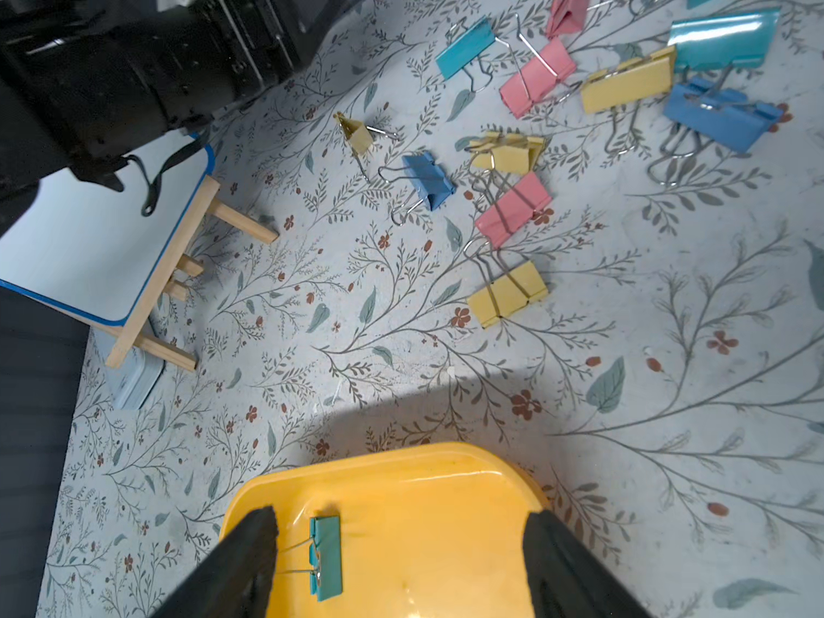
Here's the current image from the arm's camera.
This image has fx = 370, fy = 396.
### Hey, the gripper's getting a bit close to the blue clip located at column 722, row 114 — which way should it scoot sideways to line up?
right

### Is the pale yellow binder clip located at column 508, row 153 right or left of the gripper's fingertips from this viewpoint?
right

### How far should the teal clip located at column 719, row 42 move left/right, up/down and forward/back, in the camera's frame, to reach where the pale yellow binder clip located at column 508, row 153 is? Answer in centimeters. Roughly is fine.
left by 11 centimetres, down by 4 centimetres, forward by 5 centimetres

